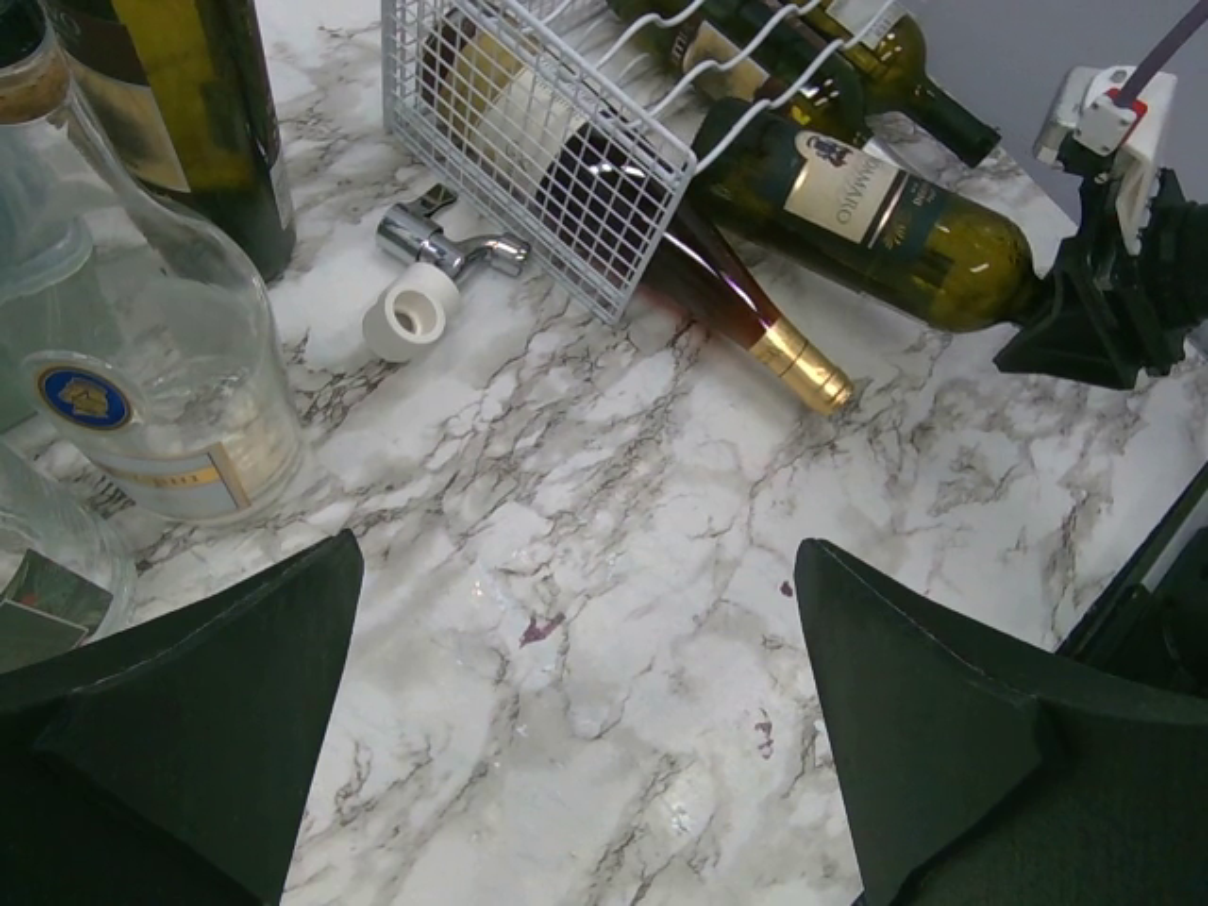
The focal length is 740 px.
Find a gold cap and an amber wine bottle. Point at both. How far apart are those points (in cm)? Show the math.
Gold cap: at (823, 387), depth ≈ 44.3 cm
Amber wine bottle: at (795, 189), depth ≈ 42.7 cm
Gap across the image ≈ 11.5 cm
Depth gap = 44.3 - 42.7 = 1.6 cm
Straight-line distance = √(gap across the image² + depth gap²) = √(11.5² + 1.6²) = 11.6 cm
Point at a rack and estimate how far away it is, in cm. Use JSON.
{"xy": [497, 85], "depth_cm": 41.8}
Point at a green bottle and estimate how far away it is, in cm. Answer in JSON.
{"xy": [888, 57], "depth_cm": 54.6}
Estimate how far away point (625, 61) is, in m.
0.562
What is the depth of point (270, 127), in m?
0.345
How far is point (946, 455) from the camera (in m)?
0.501
